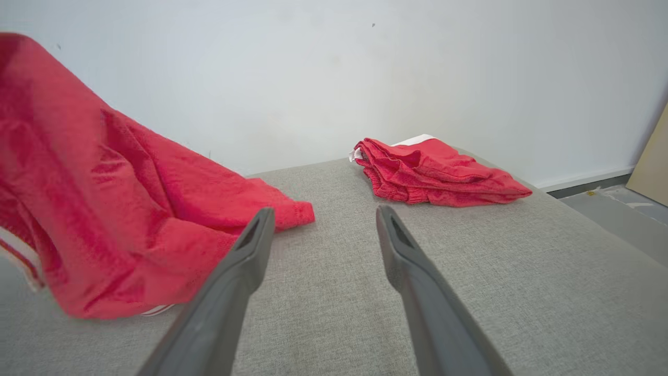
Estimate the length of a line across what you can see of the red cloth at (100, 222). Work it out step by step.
True size ≈ 15.1 cm
Endpoints: (56, 298), (153, 132)
Size in pixels = √((153 − 56)² + (298 − 132)²) = 192 px
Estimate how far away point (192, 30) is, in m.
0.438
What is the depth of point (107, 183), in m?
0.168
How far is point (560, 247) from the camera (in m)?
0.222
